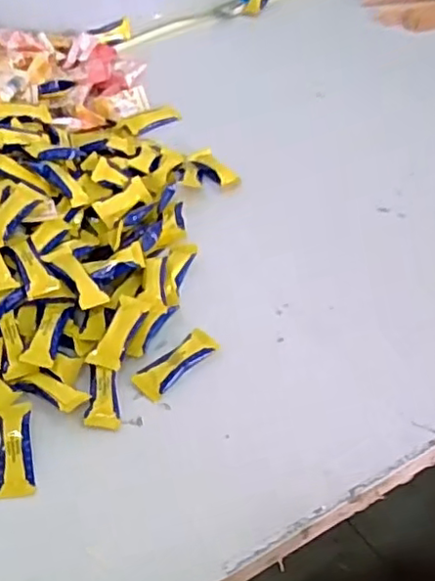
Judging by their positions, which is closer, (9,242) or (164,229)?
(9,242)

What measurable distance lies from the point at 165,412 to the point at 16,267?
0.164m

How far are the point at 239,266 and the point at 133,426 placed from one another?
187 mm

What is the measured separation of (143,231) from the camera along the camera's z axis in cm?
55.1

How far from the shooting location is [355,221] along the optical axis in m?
0.588

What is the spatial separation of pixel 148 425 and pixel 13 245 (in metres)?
0.183

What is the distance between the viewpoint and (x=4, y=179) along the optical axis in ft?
1.737

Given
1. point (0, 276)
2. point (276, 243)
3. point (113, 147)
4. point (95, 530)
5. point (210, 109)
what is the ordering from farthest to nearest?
point (210, 109) → point (113, 147) → point (276, 243) → point (0, 276) → point (95, 530)

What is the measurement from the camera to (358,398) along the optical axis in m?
0.438

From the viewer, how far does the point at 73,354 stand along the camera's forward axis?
0.452m

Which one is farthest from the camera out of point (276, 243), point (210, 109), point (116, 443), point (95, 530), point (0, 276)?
point (210, 109)

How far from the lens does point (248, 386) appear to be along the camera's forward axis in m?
0.441

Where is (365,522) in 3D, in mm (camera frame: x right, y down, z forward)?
(269, 425, 1103)

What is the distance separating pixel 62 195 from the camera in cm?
54.6

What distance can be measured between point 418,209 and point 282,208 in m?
0.124

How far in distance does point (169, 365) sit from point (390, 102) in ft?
1.564

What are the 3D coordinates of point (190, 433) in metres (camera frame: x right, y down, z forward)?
(-0.019, 0.098, 0.412)

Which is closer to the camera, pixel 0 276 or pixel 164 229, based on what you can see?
pixel 0 276

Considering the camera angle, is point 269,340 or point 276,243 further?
point 276,243

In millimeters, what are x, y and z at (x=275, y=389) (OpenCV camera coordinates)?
(41, 72, 441)

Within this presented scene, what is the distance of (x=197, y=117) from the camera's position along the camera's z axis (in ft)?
2.537

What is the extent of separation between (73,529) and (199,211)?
1.085 feet

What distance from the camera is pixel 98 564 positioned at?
0.340 metres
